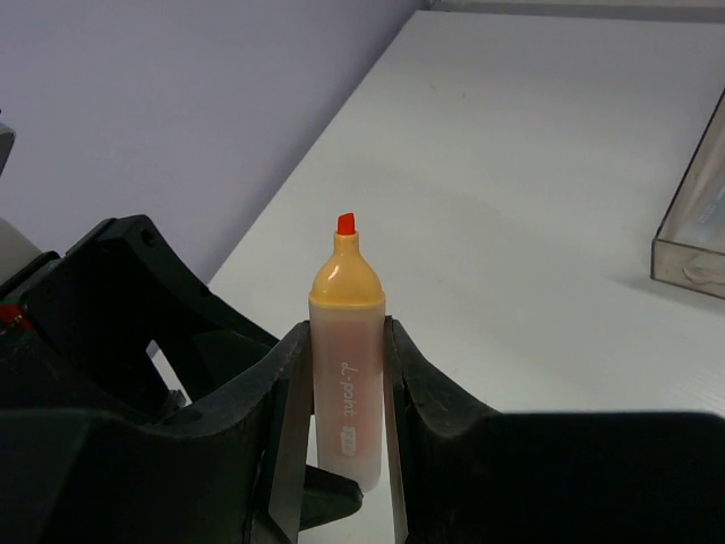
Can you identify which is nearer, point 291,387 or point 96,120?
point 291,387

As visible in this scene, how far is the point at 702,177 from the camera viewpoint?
0.36m

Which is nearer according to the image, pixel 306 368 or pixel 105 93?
pixel 306 368

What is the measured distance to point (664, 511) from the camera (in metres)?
0.03

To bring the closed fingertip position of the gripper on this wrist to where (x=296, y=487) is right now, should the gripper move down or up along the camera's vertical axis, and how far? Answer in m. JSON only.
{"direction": "down", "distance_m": 0.030}

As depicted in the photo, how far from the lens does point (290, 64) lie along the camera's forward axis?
1.941 ft

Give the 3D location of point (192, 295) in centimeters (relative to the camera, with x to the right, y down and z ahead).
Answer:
(-6.8, 0.8, 17.5)

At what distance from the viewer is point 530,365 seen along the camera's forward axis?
369mm

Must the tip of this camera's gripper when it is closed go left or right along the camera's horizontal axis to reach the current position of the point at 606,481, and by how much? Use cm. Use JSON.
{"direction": "right", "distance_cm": 2.2}

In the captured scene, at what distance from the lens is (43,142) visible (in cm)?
44.3

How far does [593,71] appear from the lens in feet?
1.56

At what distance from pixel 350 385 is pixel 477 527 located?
0.351 ft

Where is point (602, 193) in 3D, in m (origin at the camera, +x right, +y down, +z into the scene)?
(0.218, -0.075, 0.408)

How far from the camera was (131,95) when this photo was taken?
48.0 cm

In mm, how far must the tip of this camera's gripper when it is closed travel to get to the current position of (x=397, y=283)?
321

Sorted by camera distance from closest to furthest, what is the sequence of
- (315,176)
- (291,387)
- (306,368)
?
(291,387) < (306,368) < (315,176)

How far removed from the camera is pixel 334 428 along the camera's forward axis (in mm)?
149

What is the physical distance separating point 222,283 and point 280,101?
0.846 ft

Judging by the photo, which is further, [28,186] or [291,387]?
[28,186]

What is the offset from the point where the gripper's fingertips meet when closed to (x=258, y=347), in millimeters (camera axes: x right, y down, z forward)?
(-38, 10, 32)

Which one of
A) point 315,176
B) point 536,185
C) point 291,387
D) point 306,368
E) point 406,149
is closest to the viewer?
point 291,387

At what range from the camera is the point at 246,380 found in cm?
9.6

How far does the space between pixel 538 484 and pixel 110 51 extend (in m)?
0.56

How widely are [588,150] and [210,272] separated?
0.50m

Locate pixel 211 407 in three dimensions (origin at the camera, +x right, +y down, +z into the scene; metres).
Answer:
(-0.028, 0.024, 0.081)

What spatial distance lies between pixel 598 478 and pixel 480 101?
1.833 feet

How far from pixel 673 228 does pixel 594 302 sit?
0.08 m
